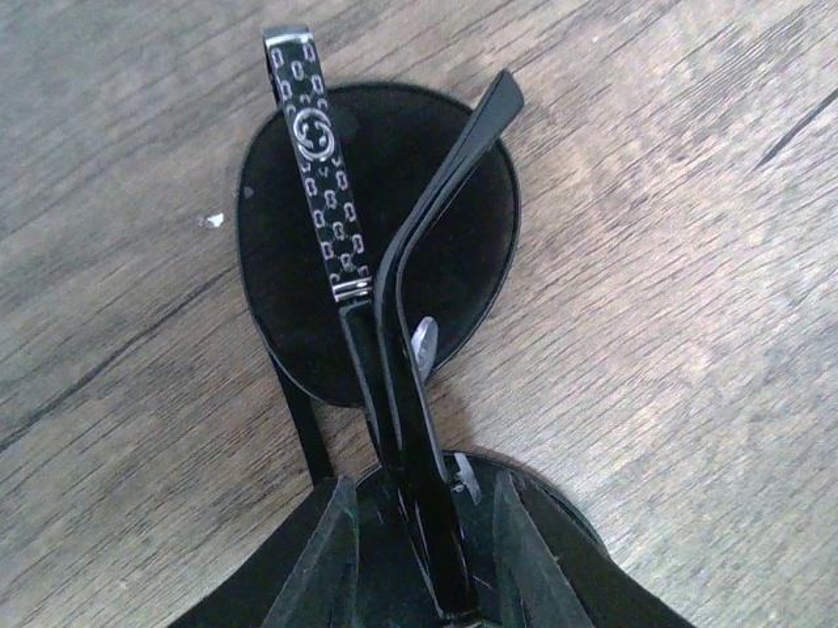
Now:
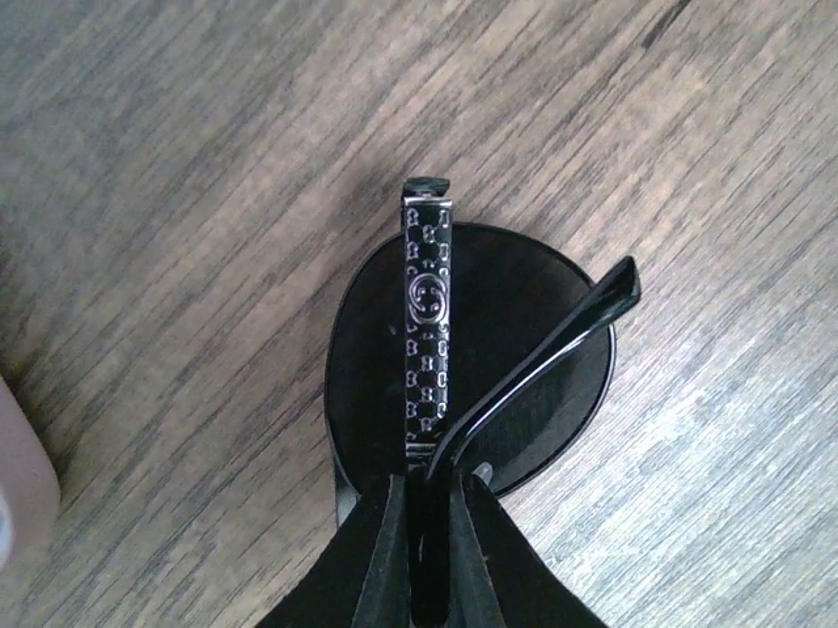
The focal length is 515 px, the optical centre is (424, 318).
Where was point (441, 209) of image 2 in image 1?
moved
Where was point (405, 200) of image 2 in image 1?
moved
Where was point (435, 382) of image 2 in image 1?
moved
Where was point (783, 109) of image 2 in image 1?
[55, 598]
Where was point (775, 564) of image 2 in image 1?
out of view
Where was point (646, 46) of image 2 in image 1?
out of view
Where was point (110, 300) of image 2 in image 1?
out of view
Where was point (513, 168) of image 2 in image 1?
out of view
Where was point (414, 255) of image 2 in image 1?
moved
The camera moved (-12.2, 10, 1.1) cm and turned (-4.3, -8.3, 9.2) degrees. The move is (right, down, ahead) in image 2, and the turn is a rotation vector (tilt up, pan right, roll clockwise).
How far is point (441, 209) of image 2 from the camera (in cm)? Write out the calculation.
In image 1: it moved, so can't triangulate
Depth ≈ 8.3 cm
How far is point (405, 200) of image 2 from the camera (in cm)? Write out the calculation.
In image 1: it moved, so can't triangulate
Depth ≈ 8.3 cm
